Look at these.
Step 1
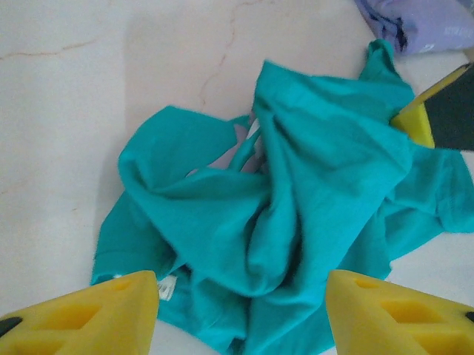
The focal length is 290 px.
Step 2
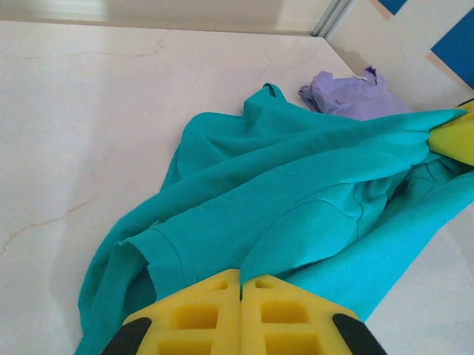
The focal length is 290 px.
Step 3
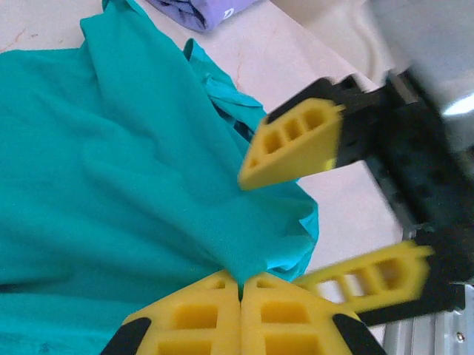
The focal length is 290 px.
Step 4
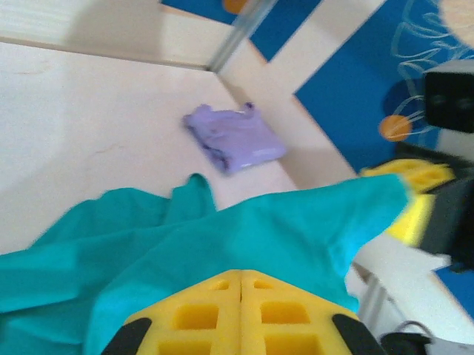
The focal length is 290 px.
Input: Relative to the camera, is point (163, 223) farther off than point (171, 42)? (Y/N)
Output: N
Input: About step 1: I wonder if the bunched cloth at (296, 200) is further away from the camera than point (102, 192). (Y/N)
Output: N
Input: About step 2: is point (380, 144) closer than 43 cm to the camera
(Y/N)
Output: Y
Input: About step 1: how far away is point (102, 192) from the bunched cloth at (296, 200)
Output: 13.9 cm
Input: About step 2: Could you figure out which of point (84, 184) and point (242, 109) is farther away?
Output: point (242, 109)
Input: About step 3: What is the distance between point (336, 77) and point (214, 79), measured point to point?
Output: 26.9 cm
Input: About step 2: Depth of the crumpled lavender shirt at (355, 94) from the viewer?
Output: 52.5 cm
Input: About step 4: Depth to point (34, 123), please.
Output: 41.0 cm
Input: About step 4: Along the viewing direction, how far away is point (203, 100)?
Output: 72.4 cm
